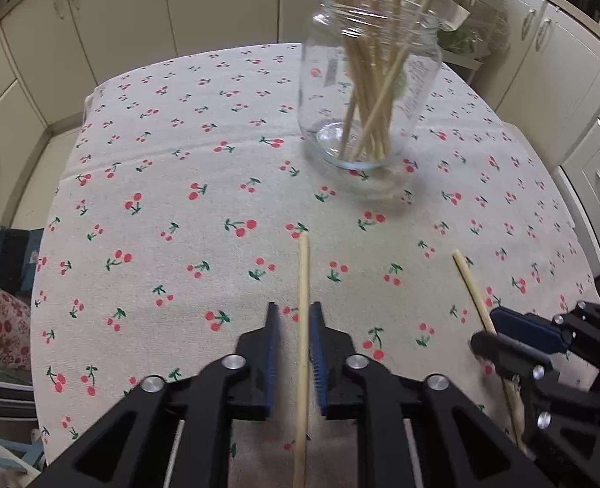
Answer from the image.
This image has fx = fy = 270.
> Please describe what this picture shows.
The picture shows black gripper jaws around a thin wooden stick above a table covered with a cherry-print cloth, with a glass jar of similar sticks behind and another gripper holding a stick at the right.
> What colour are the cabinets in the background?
The cabinets in the background are off-white.
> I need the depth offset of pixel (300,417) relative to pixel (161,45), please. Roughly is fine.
-551 mm
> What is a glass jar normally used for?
A glass jar is normally used for storing or holding items.
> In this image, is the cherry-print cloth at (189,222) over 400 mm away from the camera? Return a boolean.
false
